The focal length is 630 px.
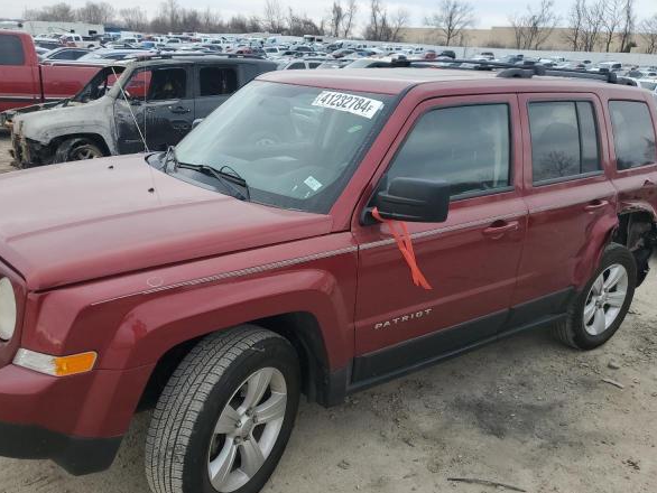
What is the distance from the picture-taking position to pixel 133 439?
126 inches

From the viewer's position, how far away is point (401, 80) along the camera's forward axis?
3250mm

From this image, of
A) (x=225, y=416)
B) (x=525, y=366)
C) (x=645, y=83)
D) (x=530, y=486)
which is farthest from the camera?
(x=645, y=83)

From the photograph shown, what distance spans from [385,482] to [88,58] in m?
22.6

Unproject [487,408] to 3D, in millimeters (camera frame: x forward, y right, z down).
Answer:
(3784, 945, 966)

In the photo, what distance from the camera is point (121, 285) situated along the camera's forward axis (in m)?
2.20

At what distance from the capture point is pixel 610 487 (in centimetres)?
313

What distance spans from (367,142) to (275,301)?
2.93 feet

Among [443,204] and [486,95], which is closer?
[443,204]

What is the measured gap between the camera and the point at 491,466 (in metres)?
3.23

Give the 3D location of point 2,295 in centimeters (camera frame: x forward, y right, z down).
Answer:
(231, -120, 18)

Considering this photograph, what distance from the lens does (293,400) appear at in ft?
9.44

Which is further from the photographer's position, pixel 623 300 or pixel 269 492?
pixel 623 300

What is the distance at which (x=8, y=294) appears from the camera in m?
2.28

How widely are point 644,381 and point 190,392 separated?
325 cm

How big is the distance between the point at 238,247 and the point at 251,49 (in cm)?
3221

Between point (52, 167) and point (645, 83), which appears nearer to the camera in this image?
point (52, 167)

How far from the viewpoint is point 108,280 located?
7.20 feet

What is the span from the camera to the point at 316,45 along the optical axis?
5186cm

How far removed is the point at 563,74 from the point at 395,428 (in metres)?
2.79

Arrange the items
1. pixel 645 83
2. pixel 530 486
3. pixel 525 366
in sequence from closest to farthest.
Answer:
pixel 530 486 → pixel 525 366 → pixel 645 83

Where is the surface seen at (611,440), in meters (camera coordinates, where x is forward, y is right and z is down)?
(3.54, 1.57, 1.08)

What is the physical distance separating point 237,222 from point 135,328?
637 mm
